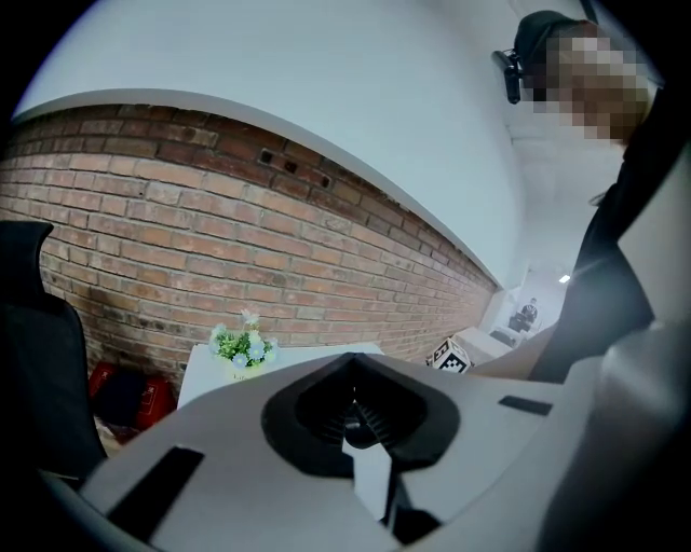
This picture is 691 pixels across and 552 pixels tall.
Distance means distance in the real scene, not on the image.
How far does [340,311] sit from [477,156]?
3.661ft

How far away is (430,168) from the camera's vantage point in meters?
0.502

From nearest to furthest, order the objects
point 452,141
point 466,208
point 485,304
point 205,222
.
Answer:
point 205,222, point 452,141, point 466,208, point 485,304

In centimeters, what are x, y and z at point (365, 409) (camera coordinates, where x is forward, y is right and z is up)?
(8.9, 1.2, -8.9)

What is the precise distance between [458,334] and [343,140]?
176.6 cm

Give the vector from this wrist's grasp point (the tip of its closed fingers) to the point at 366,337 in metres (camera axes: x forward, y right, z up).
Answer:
(0.718, 0.093, -0.283)

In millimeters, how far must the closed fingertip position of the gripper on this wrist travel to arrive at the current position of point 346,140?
458

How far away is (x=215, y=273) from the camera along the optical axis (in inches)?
16.22

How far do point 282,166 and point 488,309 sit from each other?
3.187m

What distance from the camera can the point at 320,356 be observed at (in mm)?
628

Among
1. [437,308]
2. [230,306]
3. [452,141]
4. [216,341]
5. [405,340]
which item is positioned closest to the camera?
[216,341]

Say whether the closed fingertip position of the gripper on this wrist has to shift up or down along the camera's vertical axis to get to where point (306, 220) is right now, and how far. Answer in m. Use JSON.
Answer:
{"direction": "up", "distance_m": 0.230}

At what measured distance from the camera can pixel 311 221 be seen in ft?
1.684

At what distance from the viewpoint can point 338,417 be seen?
8.1 cm

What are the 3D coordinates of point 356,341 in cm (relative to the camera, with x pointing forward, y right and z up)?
(79.7, 4.7, -34.1)

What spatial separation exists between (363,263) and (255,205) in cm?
44.5

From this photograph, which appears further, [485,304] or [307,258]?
[485,304]

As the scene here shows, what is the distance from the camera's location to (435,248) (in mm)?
887

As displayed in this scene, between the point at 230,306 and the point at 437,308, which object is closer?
the point at 230,306

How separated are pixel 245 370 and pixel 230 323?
0.197 meters

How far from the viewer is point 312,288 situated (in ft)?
1.934

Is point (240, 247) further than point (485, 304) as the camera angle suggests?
No

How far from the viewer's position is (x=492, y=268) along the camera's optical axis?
4.171 feet

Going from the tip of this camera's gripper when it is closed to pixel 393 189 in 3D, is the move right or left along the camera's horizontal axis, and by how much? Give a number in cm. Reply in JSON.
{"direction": "right", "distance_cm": 14.5}

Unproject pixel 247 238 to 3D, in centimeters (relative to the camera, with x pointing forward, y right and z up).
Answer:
(43.4, -29.6, 10.7)

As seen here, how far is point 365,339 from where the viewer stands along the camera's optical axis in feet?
2.709

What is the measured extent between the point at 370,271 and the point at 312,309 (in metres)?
0.294
